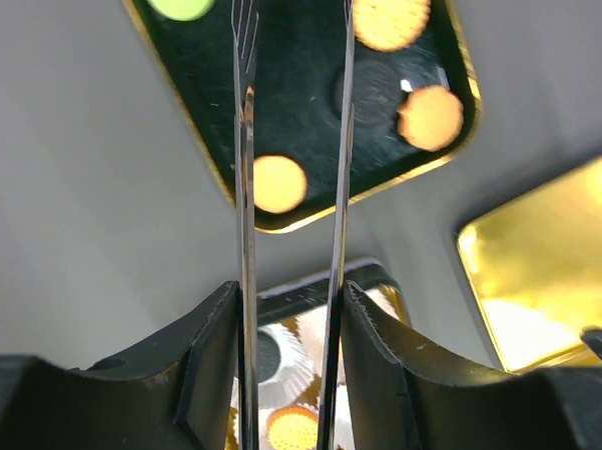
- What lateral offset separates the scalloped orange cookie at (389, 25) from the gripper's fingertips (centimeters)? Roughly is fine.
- Right 6 cm.
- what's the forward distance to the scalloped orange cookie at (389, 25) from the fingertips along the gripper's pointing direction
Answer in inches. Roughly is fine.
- 7 in.
